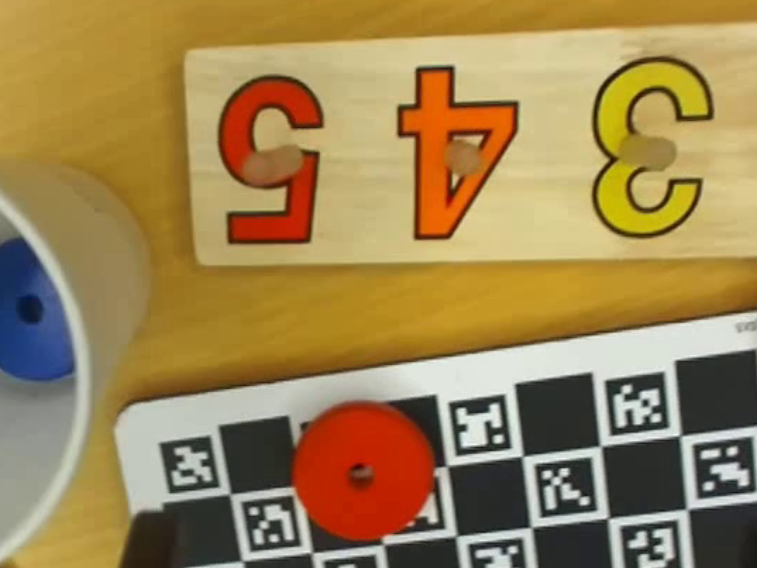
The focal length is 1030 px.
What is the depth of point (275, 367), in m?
0.284
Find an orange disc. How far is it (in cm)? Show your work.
Pixel: (367, 451)
Endpoints: (293, 471), (433, 471)
Size in the image = 433 - 293 = 140 px
Real size ≈ 3.7 cm
Distance = focal length · real size / size in the image = 1030 · 3.7 / 140 = 27.2 cm
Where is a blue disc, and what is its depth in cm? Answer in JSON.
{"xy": [16, 306], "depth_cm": 27.2}
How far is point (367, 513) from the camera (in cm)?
27.4
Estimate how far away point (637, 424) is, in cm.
26.8
